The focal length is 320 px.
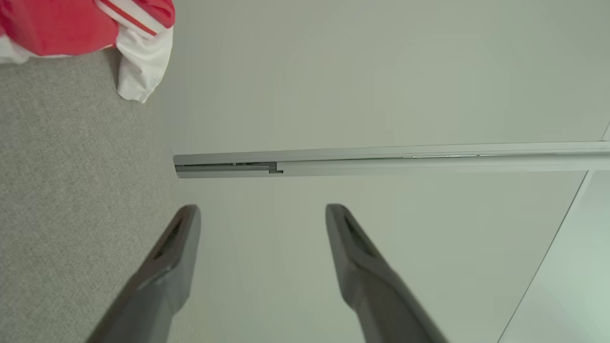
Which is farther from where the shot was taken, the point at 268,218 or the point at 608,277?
the point at 608,277

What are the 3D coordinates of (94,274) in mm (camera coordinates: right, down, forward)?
(-140, 69, 193)

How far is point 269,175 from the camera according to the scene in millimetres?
804

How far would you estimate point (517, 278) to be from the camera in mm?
1036

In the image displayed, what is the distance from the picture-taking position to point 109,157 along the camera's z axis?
227mm

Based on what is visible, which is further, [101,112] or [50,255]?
[101,112]

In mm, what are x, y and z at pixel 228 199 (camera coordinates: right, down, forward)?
(-204, 74, 828)

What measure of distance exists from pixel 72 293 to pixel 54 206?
5.5 centimetres

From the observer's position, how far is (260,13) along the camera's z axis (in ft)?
2.082

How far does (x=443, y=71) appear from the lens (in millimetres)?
720

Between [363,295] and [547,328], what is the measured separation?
1.523 meters

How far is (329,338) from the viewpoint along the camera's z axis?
1.121 metres

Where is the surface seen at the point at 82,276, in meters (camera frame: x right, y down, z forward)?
(-0.140, 0.066, 0.181)

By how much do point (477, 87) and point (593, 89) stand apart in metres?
0.267

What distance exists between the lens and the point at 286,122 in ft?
2.438

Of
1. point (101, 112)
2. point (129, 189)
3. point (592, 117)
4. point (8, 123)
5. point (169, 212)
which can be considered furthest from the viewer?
point (592, 117)

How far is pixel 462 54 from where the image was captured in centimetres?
70.7

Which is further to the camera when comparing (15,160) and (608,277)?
(608,277)

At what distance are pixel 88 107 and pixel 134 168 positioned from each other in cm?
7.6

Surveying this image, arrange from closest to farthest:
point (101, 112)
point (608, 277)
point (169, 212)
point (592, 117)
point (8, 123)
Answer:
point (8, 123)
point (101, 112)
point (169, 212)
point (592, 117)
point (608, 277)

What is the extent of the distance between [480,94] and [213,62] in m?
0.586

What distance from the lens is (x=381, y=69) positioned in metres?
0.706

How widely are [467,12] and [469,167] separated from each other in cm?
35.2
